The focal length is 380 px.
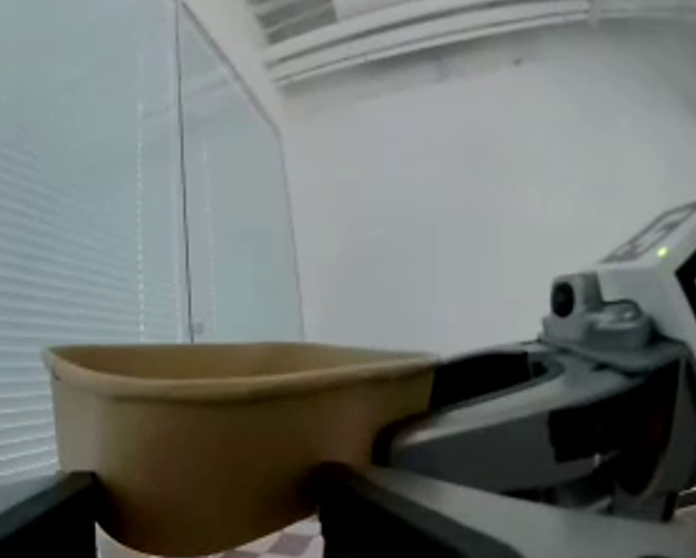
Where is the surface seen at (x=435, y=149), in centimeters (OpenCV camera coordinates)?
(52.8, -73.9, 224.3)

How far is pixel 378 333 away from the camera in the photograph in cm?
209.7

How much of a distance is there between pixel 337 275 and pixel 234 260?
99.8cm

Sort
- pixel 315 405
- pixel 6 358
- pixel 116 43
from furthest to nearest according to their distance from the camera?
1. pixel 116 43
2. pixel 6 358
3. pixel 315 405

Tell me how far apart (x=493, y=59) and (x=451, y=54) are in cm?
26.7

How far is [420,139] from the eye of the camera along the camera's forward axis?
2.264 m

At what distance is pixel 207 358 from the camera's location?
0.514 feet

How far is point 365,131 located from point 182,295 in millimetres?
1803

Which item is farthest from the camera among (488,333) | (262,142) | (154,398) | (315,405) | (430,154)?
(430,154)

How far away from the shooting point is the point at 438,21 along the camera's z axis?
1.971 meters

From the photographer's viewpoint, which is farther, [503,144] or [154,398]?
[503,144]

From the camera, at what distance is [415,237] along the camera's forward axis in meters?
2.158

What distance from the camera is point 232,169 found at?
1.324 m

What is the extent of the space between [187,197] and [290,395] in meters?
1.001

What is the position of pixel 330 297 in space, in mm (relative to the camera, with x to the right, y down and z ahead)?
(-94, 104, 2141)

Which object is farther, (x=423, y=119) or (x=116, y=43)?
(x=423, y=119)

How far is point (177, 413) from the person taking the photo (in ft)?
0.238

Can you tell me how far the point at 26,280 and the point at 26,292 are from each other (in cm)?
2.1

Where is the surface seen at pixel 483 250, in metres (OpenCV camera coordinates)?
(0.725, -0.153, 2.106)

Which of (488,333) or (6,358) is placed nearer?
(6,358)

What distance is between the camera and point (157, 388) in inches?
2.77

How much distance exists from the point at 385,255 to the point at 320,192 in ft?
1.764

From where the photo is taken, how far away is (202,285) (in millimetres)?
975
